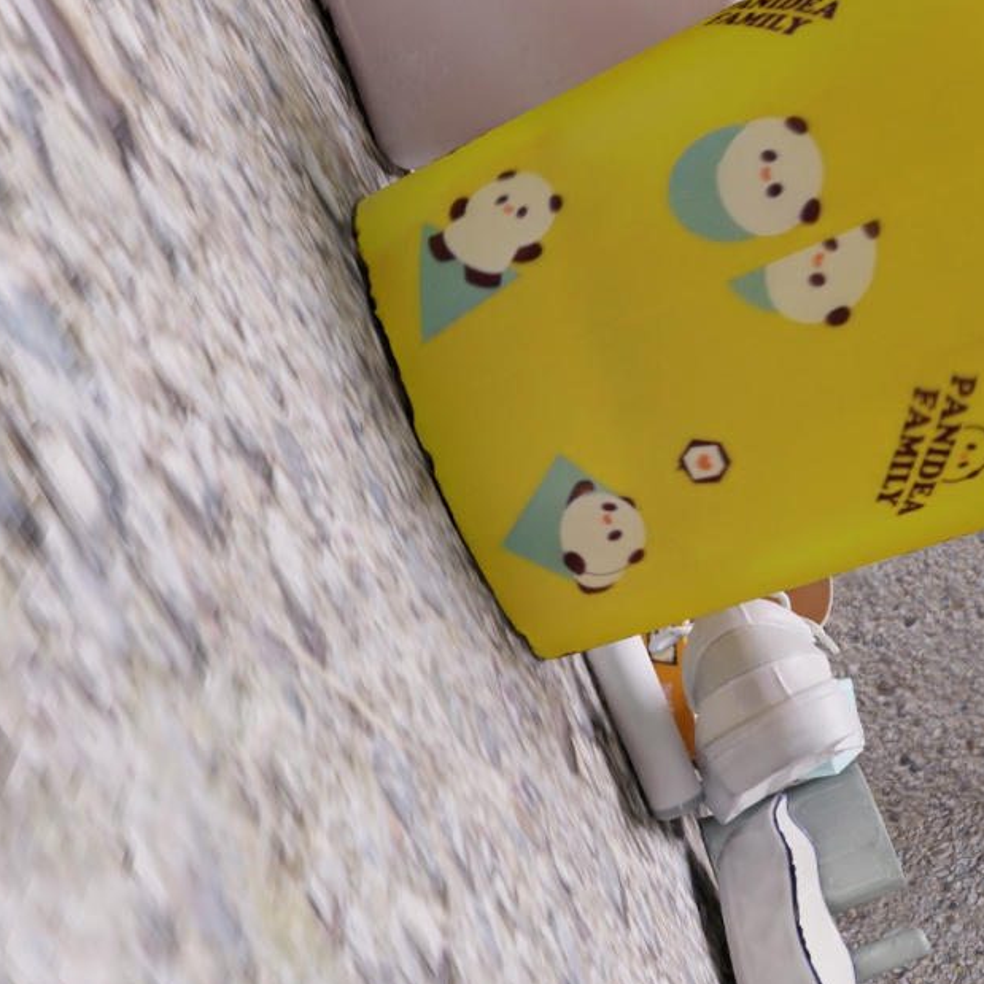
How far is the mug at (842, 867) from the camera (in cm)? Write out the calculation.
Endpoints: (793, 787), (867, 981)
Physical span ≈ 12.5 cm
Span in the image = √((867 - 793)² + (981 - 787)²) = 208 px
Focal length ≈ 1460 px
Depth = focal length × physical span / span in the image = 1460 × 12.5 / 208 = 87.7 cm
